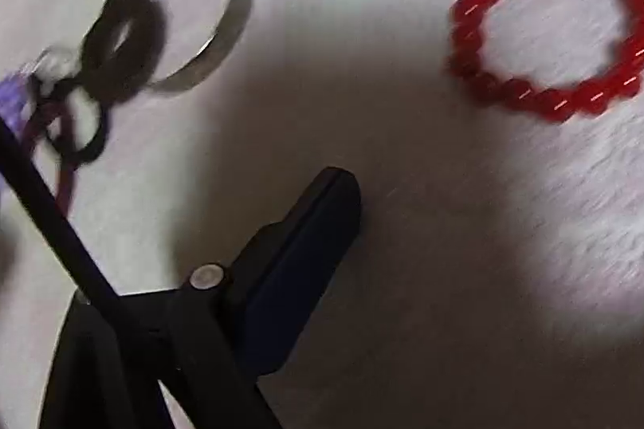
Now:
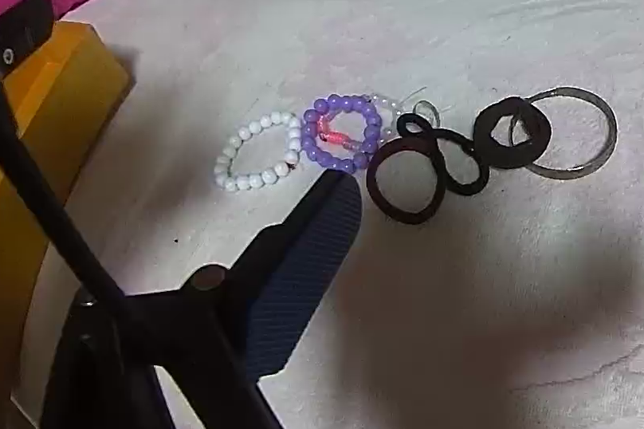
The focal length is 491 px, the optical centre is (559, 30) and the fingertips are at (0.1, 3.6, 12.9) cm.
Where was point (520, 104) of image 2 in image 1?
[132, 0]
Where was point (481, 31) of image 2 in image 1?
out of view
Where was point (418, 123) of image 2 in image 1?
[46, 85]
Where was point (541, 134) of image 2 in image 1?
[157, 32]
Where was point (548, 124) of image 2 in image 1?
[167, 13]
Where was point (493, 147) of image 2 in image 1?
[100, 77]
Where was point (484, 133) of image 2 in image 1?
[93, 63]
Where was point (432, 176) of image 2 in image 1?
[53, 159]
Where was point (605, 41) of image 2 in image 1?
out of view
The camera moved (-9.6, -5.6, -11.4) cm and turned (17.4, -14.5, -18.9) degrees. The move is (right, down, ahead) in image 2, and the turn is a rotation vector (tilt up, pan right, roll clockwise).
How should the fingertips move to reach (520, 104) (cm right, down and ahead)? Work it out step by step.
In image 1: (132, 0)
Lens distortion: too large to triangulate
Depth ≈ 28.6 cm
Right of the camera = (x − centre x) × depth ÷ focal length = (520 − 559) × 28.6 ÷ 491 = -2.3 cm
Down from the camera = (y − centre y) × depth ÷ focal length = (104 − 30) × 28.6 ÷ 491 = 4.3 cm
From the fingertips = (right, down, depth) − fingertips = (-2.3, 4.3, 28.6) − (0.1, 3.6, 12.9) = (-2.4, 0.7, 15.7) cm
Is that point where the fingertips would close? no
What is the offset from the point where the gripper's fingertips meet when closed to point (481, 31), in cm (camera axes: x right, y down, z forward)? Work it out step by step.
In image 1: out of view, so can't triangulate
Depth ≈ 34.9 cm
Right of the camera = (x − centre x) × depth ÷ focal length = (481 − 559) × 34.9 ÷ 491 = -5.5 cm
Down from the camera = (y − centre y) × depth ÷ focal length = (31 − 30) × 34.9 ÷ 491 = 0.1 cm
From the fingertips = (right, down, depth) − fingertips = (-5.5, 0.1, 34.9) − (0.1, 3.6, 12.9) = (-5.6, -3.5, 22.0) cm
Is that point where the fingertips would close? no
